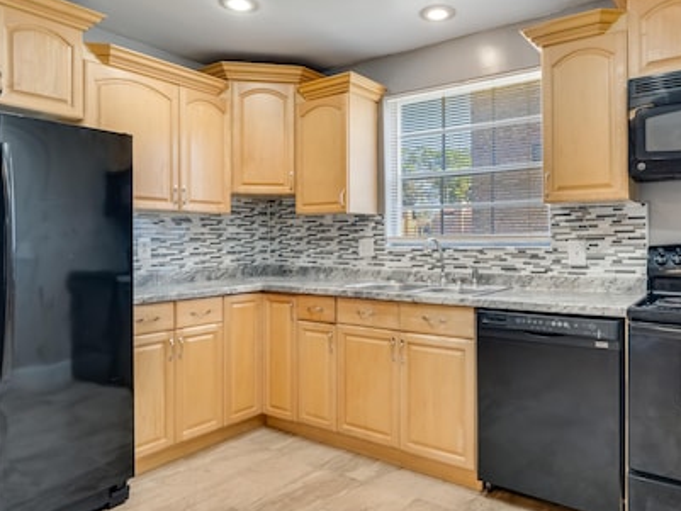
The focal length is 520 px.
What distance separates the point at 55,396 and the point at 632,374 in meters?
2.27

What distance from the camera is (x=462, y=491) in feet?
8.06

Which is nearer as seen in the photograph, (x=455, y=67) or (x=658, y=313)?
(x=658, y=313)

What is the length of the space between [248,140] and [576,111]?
2034 mm

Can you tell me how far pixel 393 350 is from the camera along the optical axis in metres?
2.68

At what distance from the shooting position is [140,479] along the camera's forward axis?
8.94ft

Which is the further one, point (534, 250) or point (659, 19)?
point (534, 250)

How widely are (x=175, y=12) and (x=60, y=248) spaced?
4.68 feet

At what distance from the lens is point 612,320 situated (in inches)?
77.8

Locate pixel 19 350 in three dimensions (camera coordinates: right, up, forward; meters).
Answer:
(-1.20, -0.35, 2.10)

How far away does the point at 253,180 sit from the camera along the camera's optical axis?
136 inches

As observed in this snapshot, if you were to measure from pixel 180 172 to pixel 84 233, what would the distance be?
949mm

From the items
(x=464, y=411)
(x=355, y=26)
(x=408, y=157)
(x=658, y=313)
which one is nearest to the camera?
(x=658, y=313)

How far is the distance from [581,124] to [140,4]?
7.52ft

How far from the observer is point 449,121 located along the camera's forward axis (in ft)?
10.5

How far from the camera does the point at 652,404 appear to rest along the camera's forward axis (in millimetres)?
1853

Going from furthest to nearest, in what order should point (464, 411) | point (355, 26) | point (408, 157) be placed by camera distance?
1. point (408, 157)
2. point (355, 26)
3. point (464, 411)

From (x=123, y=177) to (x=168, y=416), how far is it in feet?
4.10

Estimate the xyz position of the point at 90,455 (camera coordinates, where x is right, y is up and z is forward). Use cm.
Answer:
(-104, -84, 234)

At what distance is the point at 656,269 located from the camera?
2249mm

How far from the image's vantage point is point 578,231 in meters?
2.61

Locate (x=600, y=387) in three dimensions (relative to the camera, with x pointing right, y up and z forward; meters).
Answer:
(1.04, -0.53, 2.00)

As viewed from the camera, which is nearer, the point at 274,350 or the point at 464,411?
the point at 464,411
